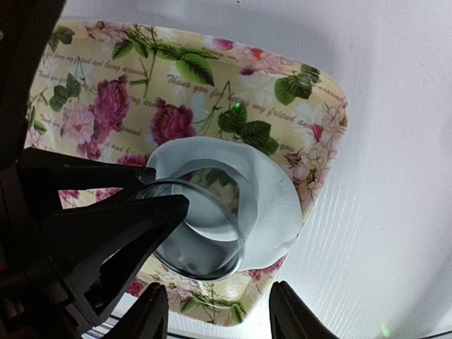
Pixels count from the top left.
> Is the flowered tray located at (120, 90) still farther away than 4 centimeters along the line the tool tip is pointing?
Yes
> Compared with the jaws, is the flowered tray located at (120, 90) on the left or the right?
The answer is left.
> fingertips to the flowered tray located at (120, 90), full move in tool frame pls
Move the gripper 6.7 centimeters left, 7.0 centimeters up and 9.1 centimeters forward.
